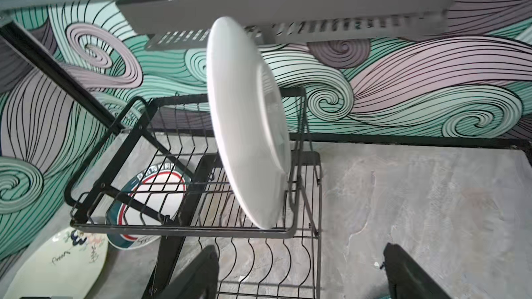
hand lateral shift for the white plate seen at <245, 101>: left by 4 cm
approach-axis distance from the gripper tips to the white plate seen at <245, 101>: 11 cm
vertical error from the tool axis to the white plate seen at <245, 101>, wrist view: up by 2 cm
